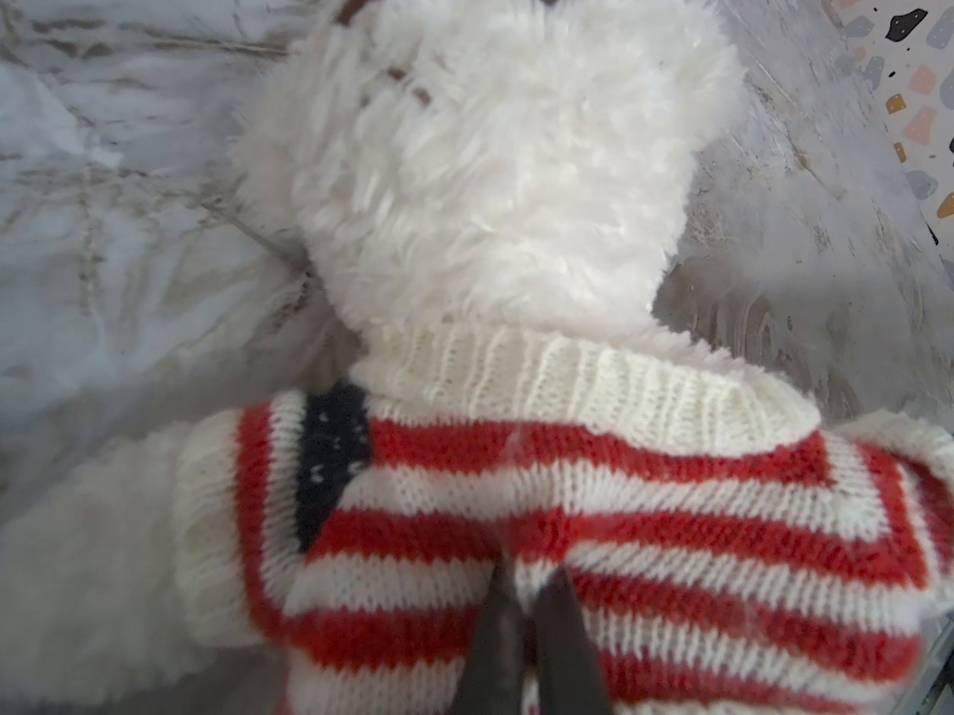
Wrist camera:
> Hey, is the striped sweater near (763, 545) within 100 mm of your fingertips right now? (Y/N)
Y.
